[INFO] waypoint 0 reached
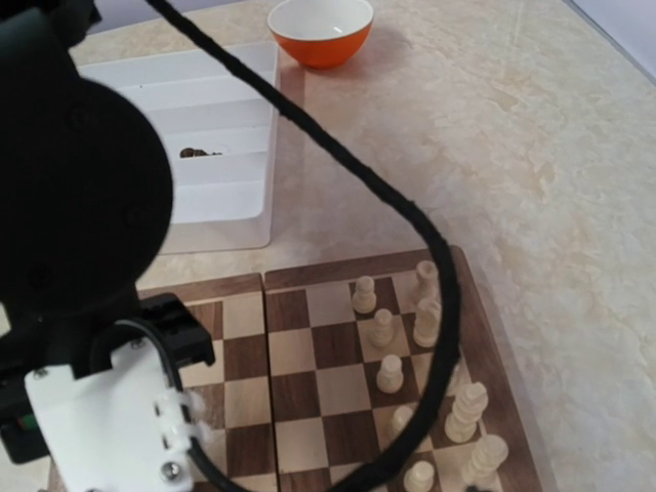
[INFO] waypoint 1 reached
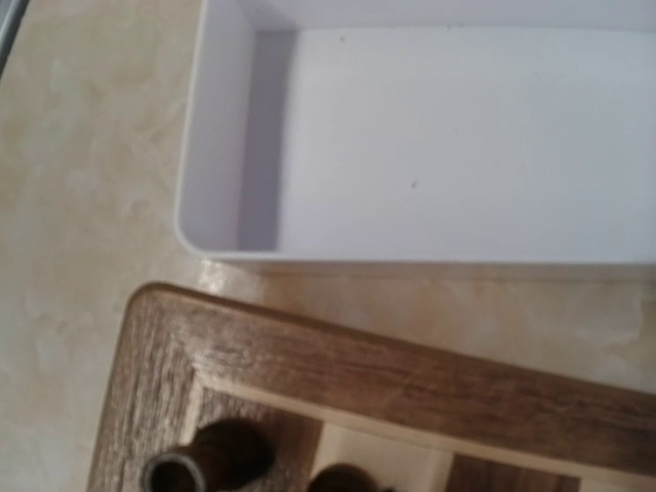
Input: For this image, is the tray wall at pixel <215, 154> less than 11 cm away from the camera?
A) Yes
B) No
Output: B)
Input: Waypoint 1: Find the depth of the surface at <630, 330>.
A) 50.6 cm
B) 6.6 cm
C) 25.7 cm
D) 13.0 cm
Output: D)
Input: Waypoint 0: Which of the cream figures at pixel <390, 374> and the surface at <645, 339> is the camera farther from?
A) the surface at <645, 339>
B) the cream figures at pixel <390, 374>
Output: A)
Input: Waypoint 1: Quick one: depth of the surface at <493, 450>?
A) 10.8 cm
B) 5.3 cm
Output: A)
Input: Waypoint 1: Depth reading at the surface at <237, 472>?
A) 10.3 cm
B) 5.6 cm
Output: A)
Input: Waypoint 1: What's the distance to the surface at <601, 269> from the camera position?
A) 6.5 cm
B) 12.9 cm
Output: B)
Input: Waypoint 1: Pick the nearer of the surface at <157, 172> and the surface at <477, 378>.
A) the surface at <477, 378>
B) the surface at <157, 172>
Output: A)
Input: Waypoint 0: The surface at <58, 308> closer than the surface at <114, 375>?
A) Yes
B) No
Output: A)
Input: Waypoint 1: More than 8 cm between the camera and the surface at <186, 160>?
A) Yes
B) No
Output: A)
